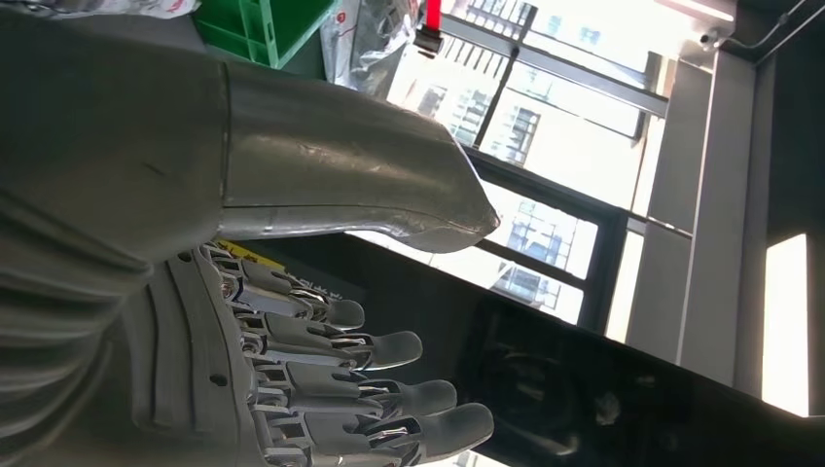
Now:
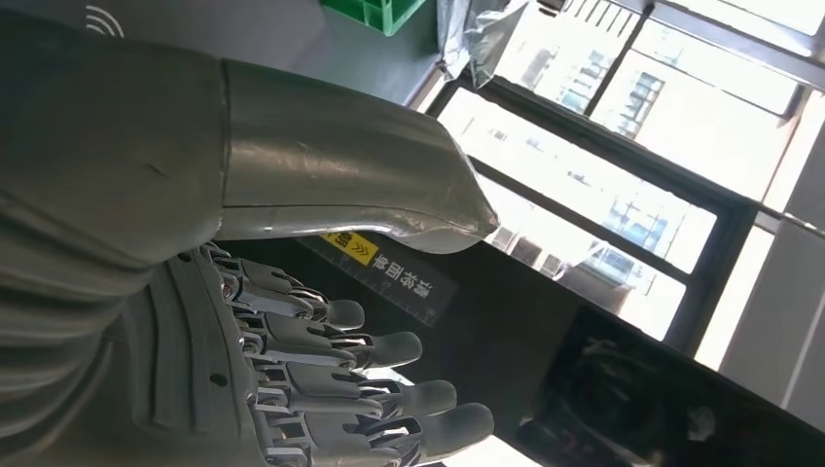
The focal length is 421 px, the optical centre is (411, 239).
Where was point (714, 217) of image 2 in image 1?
[596, 227]
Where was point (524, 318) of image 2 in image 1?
[431, 315]
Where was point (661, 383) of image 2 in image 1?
[554, 353]
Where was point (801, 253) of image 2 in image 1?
[666, 250]
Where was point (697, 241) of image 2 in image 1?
[586, 250]
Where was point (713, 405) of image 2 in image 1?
[598, 363]
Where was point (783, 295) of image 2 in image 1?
[660, 287]
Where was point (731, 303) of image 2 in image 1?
[622, 301]
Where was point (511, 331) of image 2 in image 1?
[420, 328]
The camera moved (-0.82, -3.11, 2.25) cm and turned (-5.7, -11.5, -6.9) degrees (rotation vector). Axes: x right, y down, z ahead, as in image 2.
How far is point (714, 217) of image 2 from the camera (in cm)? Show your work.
Match in image 1: (596, 227)
Lens distortion: small
With the camera's turn undone = (596, 227) rotated by (5.7, 11.5, 6.9) degrees = (712, 212)
Parallax in y = 212 - 217 = -5 px, too small to triangulate
Estimated depth: about 276.8 cm
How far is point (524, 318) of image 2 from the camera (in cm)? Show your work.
Match in image 1: (431, 315)
Lens distortion: small
With the camera's turn undone = (431, 315) rotated by (5.7, 11.5, 6.9) degrees = (510, 281)
Parallax in y = 281 - 318 = -37 px
Pixels from centre = 281 - 239 = 42 px
Depth = (focal length * move down - pixels from centre * move ahead) / parallax = (421 * (-3.11) - 42 * 2.25) / (-37) = (-1309.31 - 94.5) / (-37) = -1403.81 / (-37) = 37.9 cm
